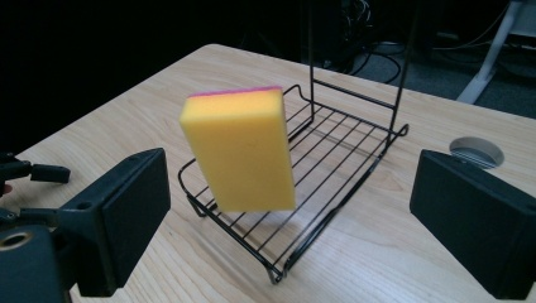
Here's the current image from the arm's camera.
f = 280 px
The width of the yellow sponge is 67 mm.
In camera coordinates, the rack has a depth of 341 mm.
